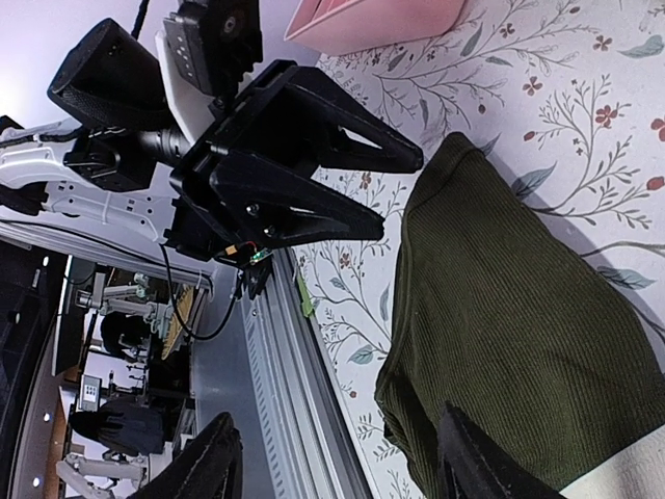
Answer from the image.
Question: Which way, left or right, should you tell someone standing in front of the camera and facing it to turn so the cloth at <511, 332> is straight ahead?
Answer: left

Question: If this photo were flipped top-to-bottom, on which side of centre would the cloth at <511, 332> be: right or left?
Answer: right

